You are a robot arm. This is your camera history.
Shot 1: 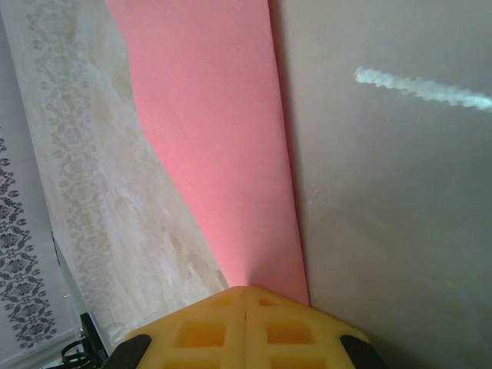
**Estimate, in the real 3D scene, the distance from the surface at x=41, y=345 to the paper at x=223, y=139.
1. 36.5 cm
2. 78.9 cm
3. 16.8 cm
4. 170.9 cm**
2

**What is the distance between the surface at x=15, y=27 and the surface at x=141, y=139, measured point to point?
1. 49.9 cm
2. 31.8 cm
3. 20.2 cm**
2

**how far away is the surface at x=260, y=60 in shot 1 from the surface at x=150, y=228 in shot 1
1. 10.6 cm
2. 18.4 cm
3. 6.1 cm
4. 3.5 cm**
1

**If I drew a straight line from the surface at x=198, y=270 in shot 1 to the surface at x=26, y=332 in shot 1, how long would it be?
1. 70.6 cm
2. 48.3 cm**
1

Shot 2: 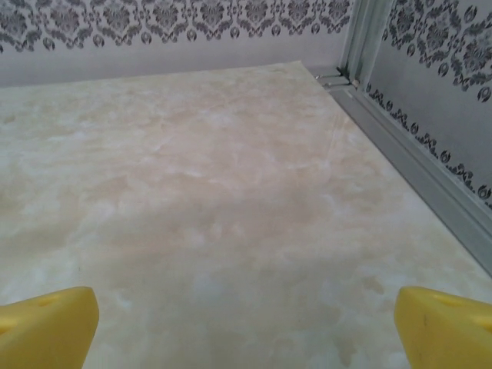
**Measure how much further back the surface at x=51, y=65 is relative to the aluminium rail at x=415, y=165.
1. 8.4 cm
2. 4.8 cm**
1

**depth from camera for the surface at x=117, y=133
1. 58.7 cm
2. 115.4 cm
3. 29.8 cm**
3

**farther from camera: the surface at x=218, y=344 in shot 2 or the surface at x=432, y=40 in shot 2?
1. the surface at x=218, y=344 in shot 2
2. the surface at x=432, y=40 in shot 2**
2

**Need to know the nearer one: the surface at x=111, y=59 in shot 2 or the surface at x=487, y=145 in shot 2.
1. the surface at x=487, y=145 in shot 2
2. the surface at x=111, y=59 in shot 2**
1

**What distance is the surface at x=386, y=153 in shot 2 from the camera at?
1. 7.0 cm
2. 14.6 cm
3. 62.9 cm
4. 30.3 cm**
4

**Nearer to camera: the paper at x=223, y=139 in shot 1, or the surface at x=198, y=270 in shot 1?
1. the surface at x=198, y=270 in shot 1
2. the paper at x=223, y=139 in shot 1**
2

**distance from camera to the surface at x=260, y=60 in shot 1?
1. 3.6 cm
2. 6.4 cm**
2

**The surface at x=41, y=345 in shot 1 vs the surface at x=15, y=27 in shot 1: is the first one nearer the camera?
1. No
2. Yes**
1

